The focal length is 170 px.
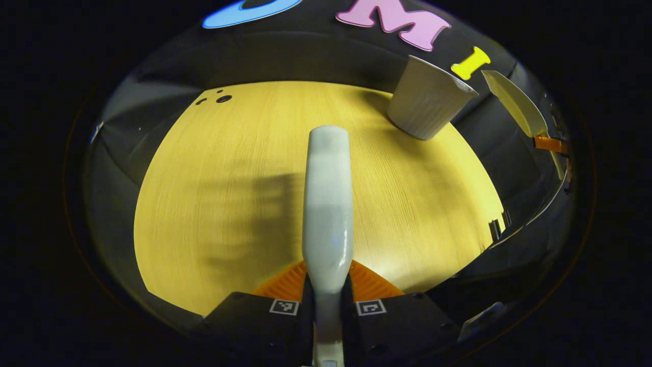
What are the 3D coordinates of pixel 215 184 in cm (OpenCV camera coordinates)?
(-17.6, -0.5, 21.5)

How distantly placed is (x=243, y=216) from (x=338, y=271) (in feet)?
0.538

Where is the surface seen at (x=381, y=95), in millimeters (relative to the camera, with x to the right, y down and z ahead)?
(191, -365, 466)

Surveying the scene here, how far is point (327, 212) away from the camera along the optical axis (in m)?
0.109

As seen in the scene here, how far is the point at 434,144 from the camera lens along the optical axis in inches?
14.59

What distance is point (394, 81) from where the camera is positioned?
440 millimetres

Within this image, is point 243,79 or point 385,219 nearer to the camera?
point 385,219

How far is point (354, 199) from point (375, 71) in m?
0.500

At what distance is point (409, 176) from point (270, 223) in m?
0.266

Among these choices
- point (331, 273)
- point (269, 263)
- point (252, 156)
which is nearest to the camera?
point (331, 273)

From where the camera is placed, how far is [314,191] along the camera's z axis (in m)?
0.115

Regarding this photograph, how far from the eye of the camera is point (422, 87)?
252 mm

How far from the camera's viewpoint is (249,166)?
24.3cm

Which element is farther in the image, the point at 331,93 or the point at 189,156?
the point at 331,93

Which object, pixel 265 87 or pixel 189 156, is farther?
pixel 265 87

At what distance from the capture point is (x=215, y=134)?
0.263m

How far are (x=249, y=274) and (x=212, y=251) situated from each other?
64 mm

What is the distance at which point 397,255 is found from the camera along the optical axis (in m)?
0.208

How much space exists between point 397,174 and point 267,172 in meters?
0.230

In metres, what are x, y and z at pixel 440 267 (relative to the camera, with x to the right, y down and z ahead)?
(0.203, 0.162, 0.203)

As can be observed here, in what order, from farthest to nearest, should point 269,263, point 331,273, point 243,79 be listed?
point 243,79
point 269,263
point 331,273

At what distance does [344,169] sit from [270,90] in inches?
16.54

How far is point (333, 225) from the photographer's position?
10.6 centimetres
